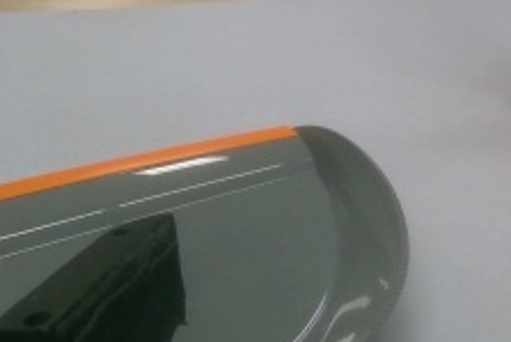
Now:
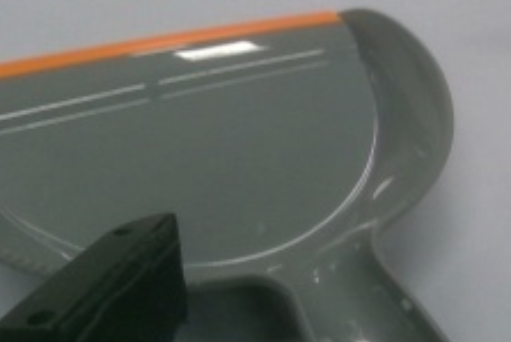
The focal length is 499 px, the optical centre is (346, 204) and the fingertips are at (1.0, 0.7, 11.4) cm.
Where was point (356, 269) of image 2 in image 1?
out of view
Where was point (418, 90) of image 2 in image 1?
[371, 203]
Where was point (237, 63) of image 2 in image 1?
[198, 181]
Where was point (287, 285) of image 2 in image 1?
out of view
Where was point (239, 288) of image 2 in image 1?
out of view
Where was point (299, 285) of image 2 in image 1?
out of view
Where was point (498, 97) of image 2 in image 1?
[445, 202]
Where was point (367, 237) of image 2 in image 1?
out of view
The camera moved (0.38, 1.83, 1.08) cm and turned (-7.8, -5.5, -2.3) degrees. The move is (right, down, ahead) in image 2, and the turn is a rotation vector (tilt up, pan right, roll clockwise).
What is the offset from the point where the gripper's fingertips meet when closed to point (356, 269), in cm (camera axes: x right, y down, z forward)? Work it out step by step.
In image 1: out of view, so can't triangulate
Estimated depth ~ 15.5 cm
Right of the camera = (x - centre x) * depth / focal length = (356 - 346) * 15.5 / 499 = 0.3 cm
Down from the camera = (y - centre y) * depth / focal length = (269 - 204) * 15.5 / 499 = 2.0 cm
Offset = (right, down, depth) - fingertips = (0.3, 2.0, 15.5) - (1.0, 0.7, 11.4) = (-0.7, 1.3, 4.1) cm
Between the fingers? no
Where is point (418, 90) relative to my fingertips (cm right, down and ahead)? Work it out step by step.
In image 1: (371, 203)
Lens distortion: small
With the camera's turn undone = (371, 203) rotated by (7.8, 5.5, 2.3) degrees = (421, 136)
Disparity in y = 136 - 90 = 46 px
Pixels from centre = 136 - 204 = -68 px
Depth = (focal length * move down - pixels from centre * move ahead) / disparity = (499 * 1.83 - (-68) * 1.08) / 46 = (913.17 - (-73.44)) / 46 = 986.61 / 46 = 21.4 cm
Right of the camera = (x - centre x) * depth / focal length = (418 - 346) * 21.4 / 499 = 3.1 cm
Down from the camera = (y - centre y) * depth / focal length = (90 - 204) * 21.4 / 499 = -4.9 cm
Offset = (right, down, depth) - fingertips = (3.1, -4.9, 21.4) - (1.0, 0.7, 11.4) = (2.1, -5.6, 10.0) cm
Between the fingers? no
